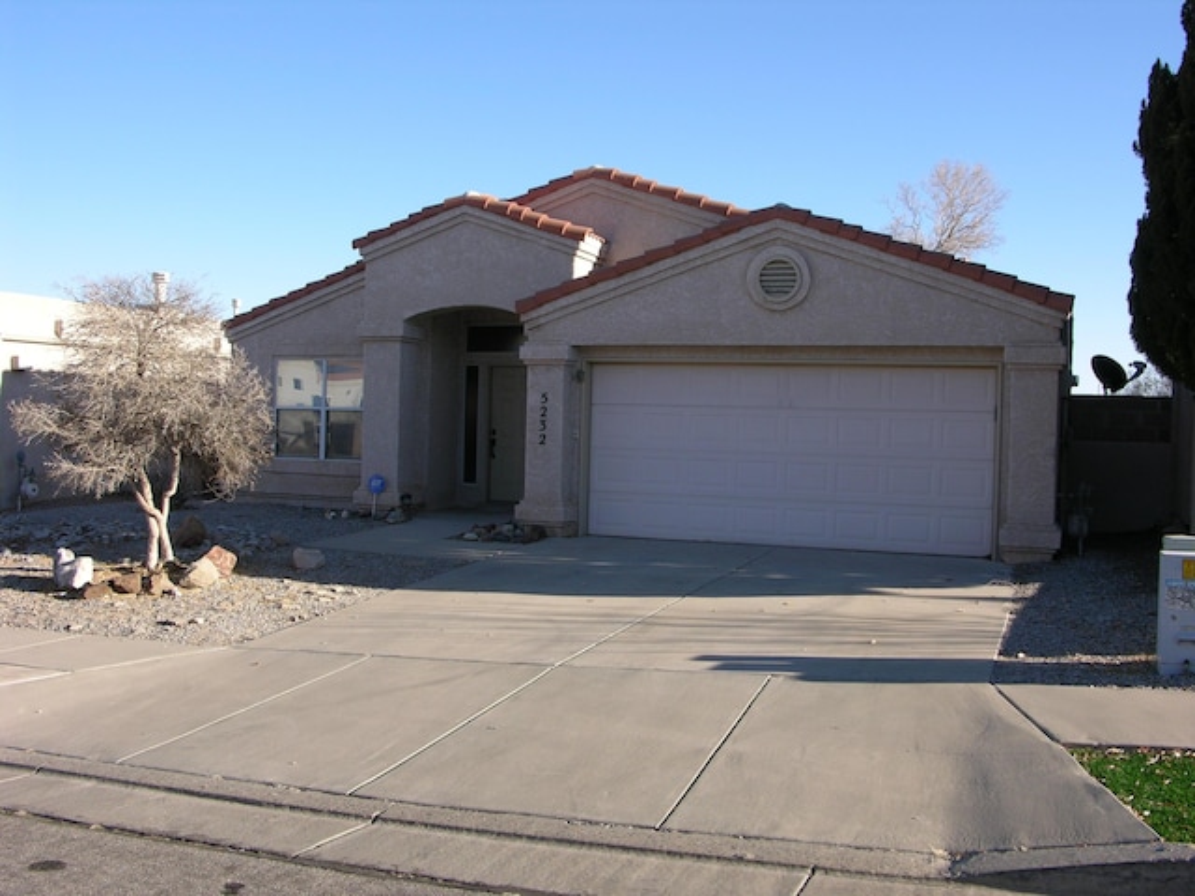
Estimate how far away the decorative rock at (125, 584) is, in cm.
1124.2
